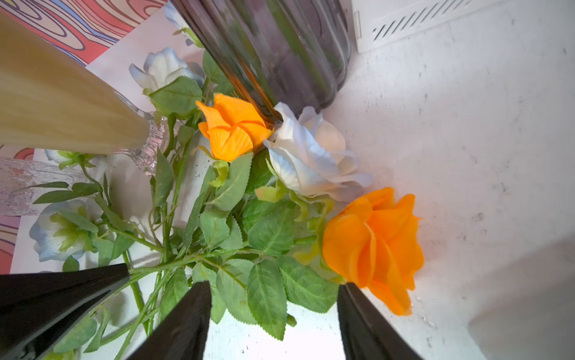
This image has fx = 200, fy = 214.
Would the green flower stem at 112,229 have to shift to the right or to the left to be centred horizontally in the shot?
right

Horizontally in the photo, is the path from the orange tulip at 234,129 to the green flower stem at 112,229 to the right or to the left?
left

Does sliding the green flower stem at 112,229 across to the orange tulip at 234,129 bring it closer to the camera or take it farther from the camera?
closer

